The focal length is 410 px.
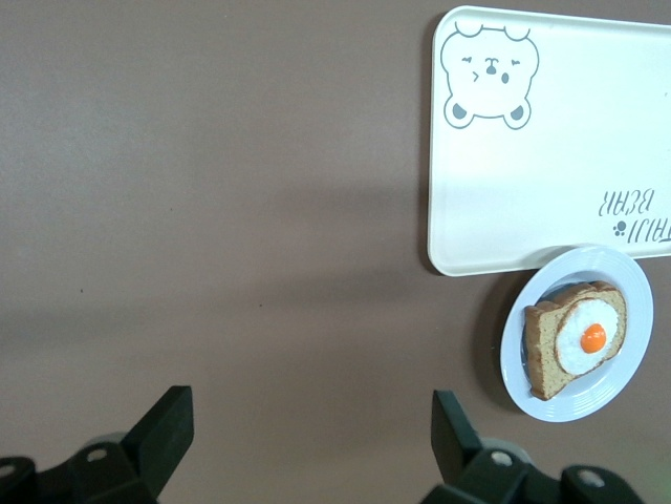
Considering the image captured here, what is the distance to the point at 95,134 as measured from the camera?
33.7cm

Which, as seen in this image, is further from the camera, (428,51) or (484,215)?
(484,215)

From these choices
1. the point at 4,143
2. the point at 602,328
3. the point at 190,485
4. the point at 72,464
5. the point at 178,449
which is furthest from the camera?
the point at 602,328

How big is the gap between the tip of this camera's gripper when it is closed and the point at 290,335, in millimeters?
256

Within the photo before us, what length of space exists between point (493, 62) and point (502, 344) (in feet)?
0.989

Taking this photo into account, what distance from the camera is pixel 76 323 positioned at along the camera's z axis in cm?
36.1

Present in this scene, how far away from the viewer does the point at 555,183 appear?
465 millimetres

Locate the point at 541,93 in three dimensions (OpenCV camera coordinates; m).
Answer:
(0.220, -0.176, 0.438)

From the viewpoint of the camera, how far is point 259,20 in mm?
354

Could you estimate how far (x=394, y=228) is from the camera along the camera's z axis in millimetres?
424

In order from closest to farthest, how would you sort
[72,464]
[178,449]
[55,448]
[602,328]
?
[72,464] → [178,449] → [55,448] → [602,328]

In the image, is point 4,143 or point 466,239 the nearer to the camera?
point 4,143

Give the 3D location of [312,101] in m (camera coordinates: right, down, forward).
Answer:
(-0.024, -0.145, 0.379)

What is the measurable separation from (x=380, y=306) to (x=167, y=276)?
0.705 ft

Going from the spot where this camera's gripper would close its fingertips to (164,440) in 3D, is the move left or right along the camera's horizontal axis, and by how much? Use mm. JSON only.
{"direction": "left", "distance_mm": 45}

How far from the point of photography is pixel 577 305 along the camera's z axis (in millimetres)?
453

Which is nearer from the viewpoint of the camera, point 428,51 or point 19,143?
point 19,143

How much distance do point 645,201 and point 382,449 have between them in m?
0.448

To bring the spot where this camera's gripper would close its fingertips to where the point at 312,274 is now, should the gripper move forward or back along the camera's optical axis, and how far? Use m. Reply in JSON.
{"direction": "forward", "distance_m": 0.246}

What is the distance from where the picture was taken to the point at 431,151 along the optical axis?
0.415 meters

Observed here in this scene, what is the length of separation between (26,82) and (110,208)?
11.2 centimetres

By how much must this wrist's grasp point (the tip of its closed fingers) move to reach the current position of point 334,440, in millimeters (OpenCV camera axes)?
(6, 143, 289)

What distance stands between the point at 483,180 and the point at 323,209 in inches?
7.10

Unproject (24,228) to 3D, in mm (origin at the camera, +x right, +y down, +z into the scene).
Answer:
(-263, -24, 336)

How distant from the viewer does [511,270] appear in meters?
0.461

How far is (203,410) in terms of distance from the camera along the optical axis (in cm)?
40.7

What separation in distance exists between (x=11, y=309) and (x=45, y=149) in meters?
0.139
